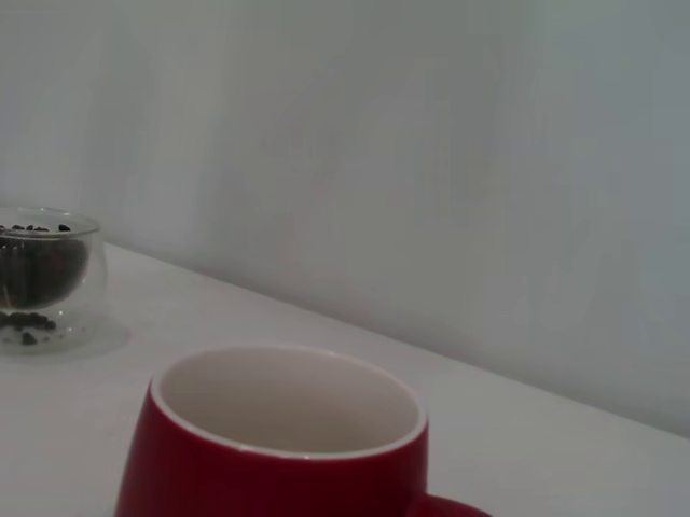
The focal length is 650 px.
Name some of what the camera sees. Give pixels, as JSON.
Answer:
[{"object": "red cup", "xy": [270, 462]}, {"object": "glass", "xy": [49, 283]}]

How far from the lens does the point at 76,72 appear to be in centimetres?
67.6

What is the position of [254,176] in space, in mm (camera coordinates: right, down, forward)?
(-89, -77, 597)

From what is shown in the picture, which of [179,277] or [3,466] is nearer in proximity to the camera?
[3,466]

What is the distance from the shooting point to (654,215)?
456 millimetres

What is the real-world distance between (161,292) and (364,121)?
0.732 ft

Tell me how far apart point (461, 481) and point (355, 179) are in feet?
0.964

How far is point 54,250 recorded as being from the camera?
374 millimetres

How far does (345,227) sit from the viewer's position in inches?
22.17

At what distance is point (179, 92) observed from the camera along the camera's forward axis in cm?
61.9

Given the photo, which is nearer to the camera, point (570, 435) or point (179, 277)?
point (570, 435)

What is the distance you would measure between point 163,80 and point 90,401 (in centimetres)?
37.6

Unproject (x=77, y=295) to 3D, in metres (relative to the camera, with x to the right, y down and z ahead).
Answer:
(-0.169, 0.022, 0.405)

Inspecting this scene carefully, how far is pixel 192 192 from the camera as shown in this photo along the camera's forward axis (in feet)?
2.078

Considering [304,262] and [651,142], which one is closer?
[651,142]

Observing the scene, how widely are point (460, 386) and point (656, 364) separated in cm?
14.1

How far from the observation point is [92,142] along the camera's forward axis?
0.682 metres

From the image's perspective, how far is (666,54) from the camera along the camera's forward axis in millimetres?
434
